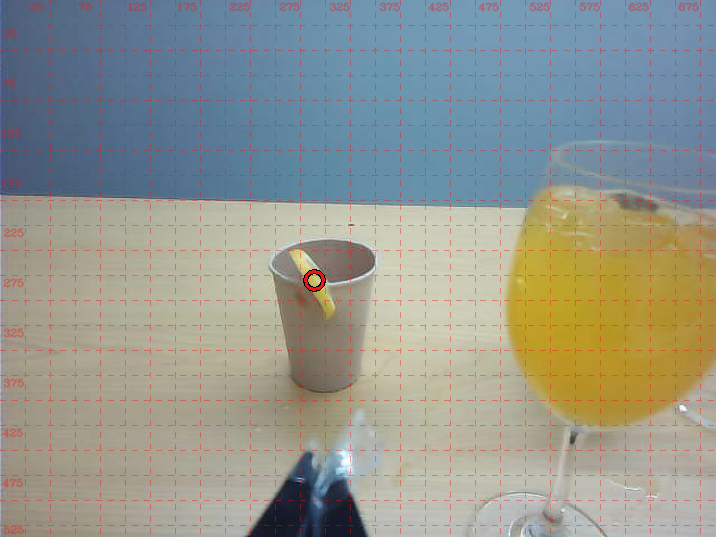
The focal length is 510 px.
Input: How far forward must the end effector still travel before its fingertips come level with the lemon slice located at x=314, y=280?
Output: 184 millimetres
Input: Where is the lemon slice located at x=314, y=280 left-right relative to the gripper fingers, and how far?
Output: Left by 22 millimetres
